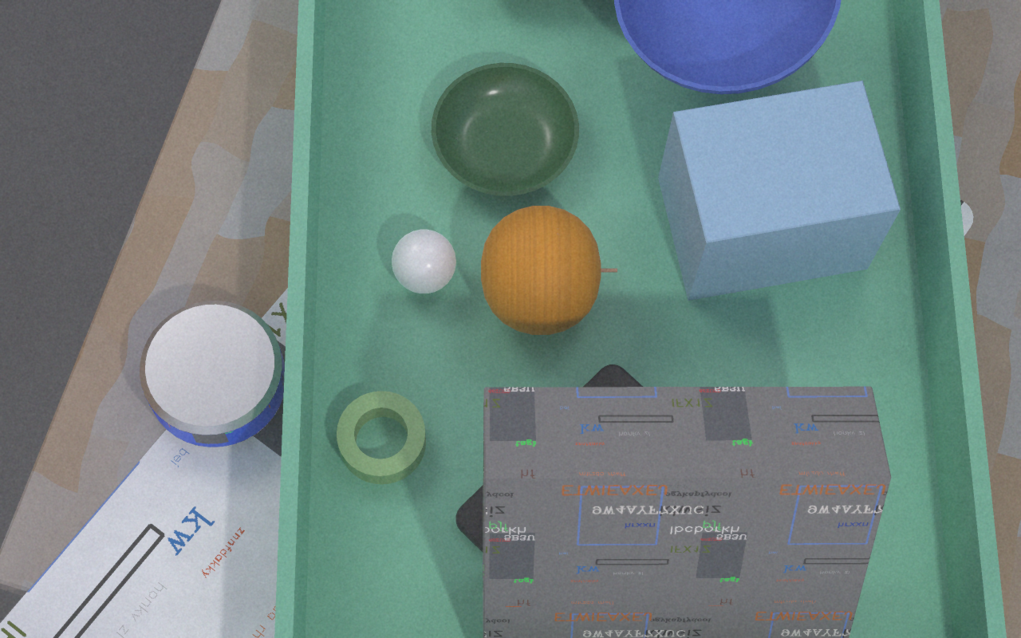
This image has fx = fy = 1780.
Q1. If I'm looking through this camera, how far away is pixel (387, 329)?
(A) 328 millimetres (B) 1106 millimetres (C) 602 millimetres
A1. B

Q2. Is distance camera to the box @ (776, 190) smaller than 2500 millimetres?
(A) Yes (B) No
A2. A

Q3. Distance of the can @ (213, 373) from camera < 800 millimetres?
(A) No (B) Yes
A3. A

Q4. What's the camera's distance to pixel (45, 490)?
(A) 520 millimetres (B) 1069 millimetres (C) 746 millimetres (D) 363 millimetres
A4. B

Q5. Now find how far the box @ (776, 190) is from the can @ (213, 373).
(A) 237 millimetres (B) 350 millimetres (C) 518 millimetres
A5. B

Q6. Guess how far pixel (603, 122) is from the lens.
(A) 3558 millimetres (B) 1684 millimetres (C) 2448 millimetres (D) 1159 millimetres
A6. D

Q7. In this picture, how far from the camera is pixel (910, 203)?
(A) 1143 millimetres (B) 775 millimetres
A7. A

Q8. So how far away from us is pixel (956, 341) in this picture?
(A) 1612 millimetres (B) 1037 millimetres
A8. B

